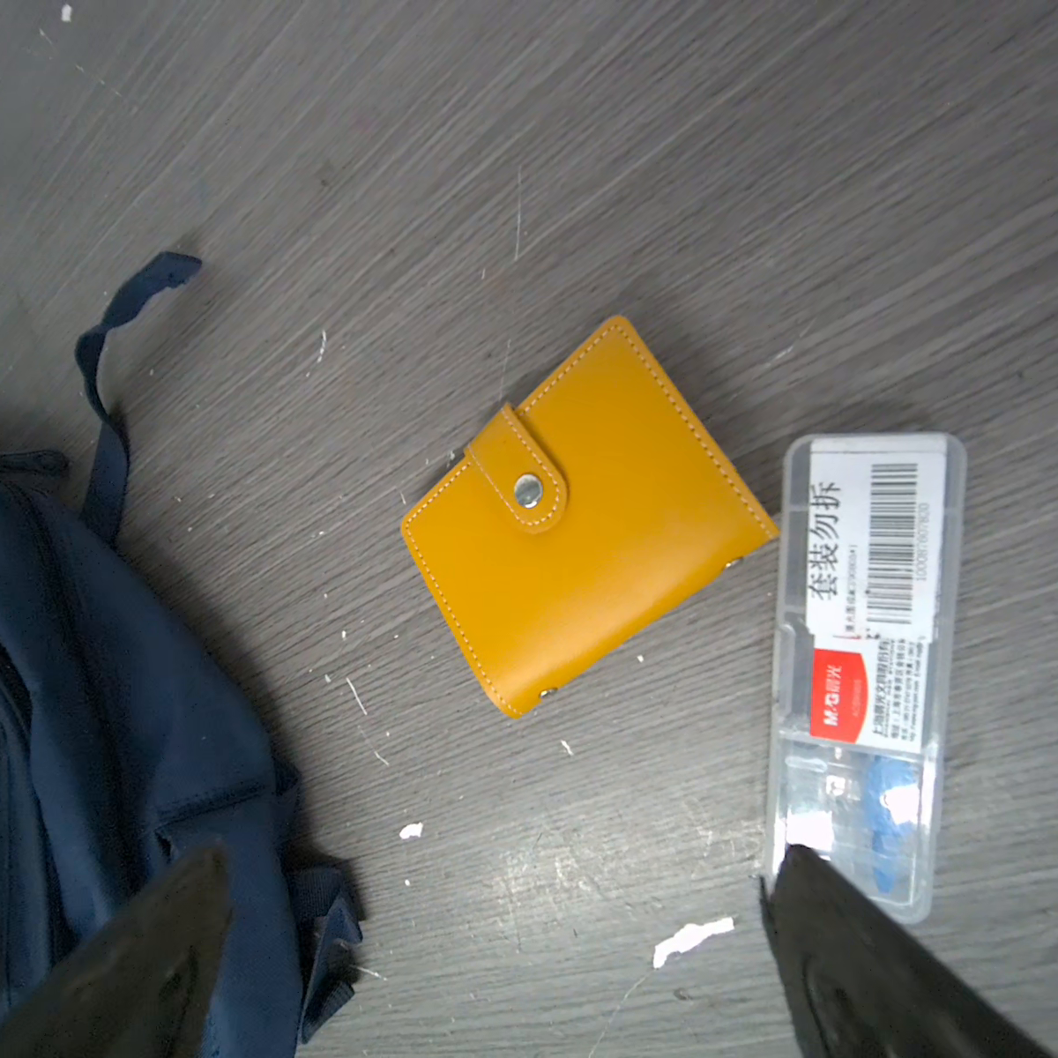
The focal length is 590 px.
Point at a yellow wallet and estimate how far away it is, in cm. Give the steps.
Location: (595, 509)
Endpoints: (441, 610), (699, 423)
Span in pixels = sqrt((699 - 441)^2 + (610 - 423)^2) = 319 px
True span: about 10.4 cm
Depth = focal length * true span / span in pixels = 590 * 10.4 / 319 = 19.2 cm
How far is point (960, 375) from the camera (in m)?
0.16
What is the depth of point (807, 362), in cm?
17.3
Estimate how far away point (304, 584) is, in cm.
26.0
